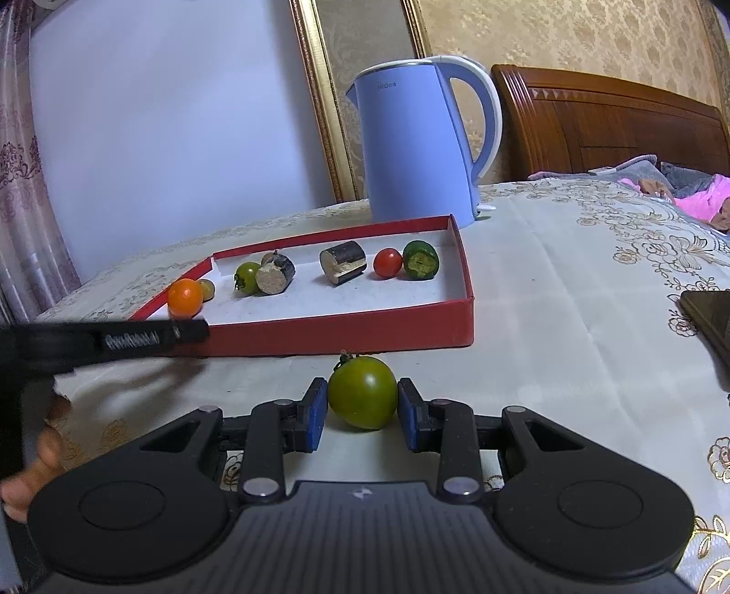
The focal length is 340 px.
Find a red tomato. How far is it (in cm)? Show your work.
Position in the image: (388, 263)
Edges: (388, 248), (388, 278)
Apparent size = 278 − 248 = 30 px
True size ≈ 2.8 cm
Distance = focal length × true size ÷ apparent size = 340 × 2.8 ÷ 30 = 31.7 cm
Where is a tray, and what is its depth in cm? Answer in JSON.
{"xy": [347, 336], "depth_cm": 21.9}
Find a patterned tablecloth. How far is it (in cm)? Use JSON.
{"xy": [570, 283], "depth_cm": 24.3}
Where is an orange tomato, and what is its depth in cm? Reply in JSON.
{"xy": [185, 297], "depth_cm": 32.7}
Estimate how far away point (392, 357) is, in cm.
21.7
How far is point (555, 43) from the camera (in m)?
0.876
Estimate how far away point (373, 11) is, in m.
0.798
